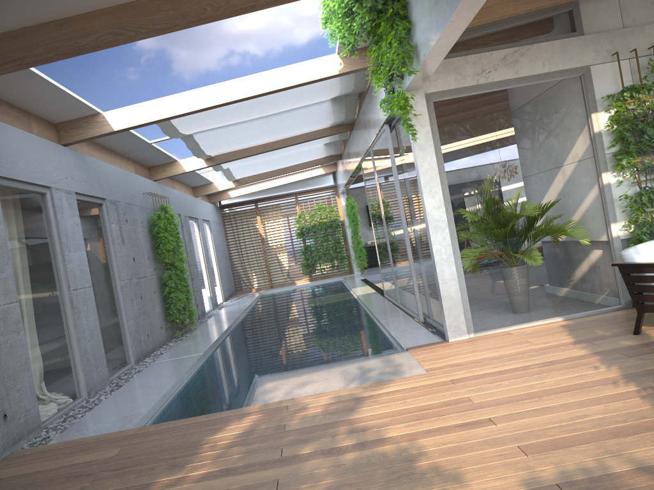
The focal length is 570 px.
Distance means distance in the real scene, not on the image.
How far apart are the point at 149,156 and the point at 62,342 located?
4951 millimetres

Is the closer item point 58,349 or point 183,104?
point 58,349

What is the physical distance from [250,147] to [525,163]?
6575 mm

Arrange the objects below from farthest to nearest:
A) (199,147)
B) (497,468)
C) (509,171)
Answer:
(199,147) > (509,171) > (497,468)

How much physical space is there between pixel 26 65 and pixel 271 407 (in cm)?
348

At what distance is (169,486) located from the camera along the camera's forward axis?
3.45m

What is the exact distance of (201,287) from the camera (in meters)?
14.3

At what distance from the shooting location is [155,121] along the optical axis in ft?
23.8

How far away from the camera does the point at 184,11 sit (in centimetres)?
461

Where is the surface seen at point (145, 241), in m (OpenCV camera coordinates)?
(-3.16, -0.06, 9.86)

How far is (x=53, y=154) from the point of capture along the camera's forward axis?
6.75 m

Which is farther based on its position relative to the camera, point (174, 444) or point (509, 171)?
point (509, 171)

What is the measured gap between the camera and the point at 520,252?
20.1 ft

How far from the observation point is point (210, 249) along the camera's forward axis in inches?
651

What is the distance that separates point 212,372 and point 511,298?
3720mm

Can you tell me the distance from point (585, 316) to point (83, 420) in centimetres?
529

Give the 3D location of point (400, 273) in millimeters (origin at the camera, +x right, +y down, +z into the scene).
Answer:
(1127, 438, 8729)

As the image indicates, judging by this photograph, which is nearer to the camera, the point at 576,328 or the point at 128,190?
the point at 576,328

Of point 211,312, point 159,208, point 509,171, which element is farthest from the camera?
point 211,312

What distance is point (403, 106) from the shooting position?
226 inches

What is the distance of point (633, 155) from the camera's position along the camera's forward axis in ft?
19.6

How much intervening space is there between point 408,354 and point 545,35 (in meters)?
3.73

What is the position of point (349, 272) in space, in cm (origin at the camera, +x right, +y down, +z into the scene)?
(79, 96, 1963)
